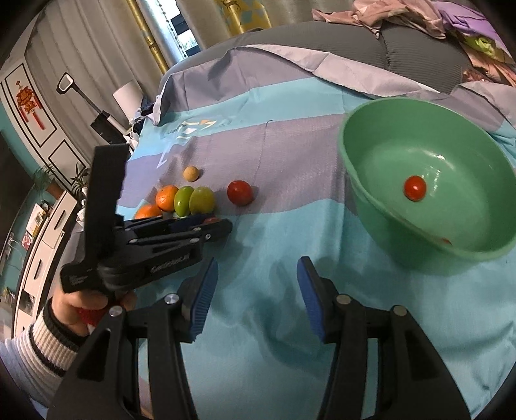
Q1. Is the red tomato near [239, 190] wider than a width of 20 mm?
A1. Yes.

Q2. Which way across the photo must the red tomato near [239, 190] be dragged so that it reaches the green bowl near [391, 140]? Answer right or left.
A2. Right.

